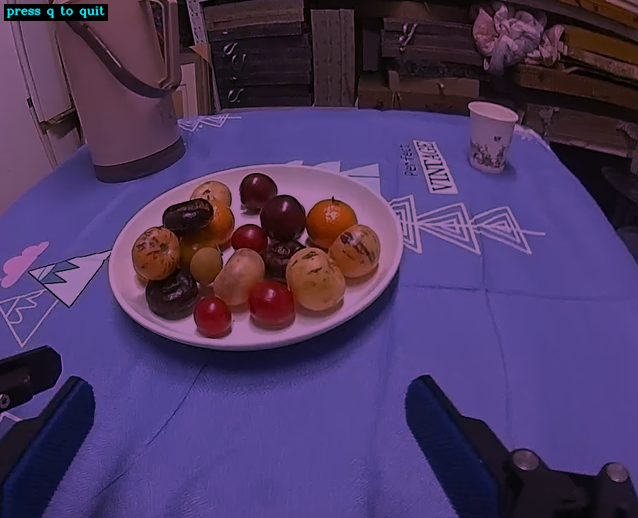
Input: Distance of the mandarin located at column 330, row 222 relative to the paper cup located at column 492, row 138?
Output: Approximately 29.2 centimeters.
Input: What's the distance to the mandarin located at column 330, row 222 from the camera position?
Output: Approximately 32.5 centimeters.
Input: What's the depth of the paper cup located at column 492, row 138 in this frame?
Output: Approximately 45.5 centimeters.
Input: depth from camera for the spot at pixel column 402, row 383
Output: Approximately 24.4 centimeters.
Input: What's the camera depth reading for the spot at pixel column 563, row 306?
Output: Approximately 28.8 centimeters.
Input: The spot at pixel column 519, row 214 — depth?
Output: Approximately 40.4 centimeters.
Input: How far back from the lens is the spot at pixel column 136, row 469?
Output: Approximately 18.8 centimeters.
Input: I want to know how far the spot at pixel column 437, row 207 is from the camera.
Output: Approximately 41.7 centimeters.
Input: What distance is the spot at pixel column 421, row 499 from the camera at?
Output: Approximately 17.9 centimeters.
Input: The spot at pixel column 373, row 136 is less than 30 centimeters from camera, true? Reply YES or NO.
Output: NO.
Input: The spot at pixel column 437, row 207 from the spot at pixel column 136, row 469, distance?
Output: Approximately 38.5 centimeters.
